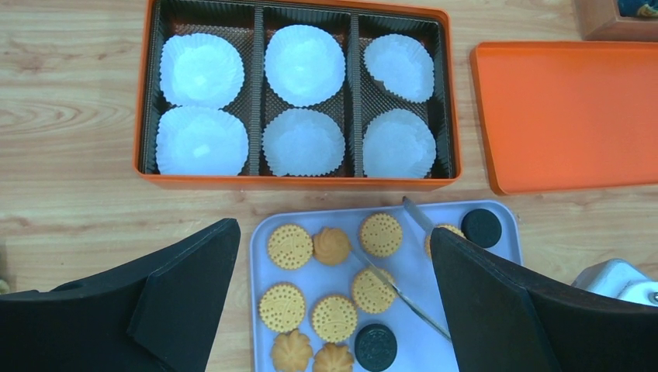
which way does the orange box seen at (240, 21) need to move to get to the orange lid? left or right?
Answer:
right
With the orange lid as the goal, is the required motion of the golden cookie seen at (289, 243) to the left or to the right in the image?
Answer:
right
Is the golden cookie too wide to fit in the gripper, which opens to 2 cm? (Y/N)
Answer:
Y
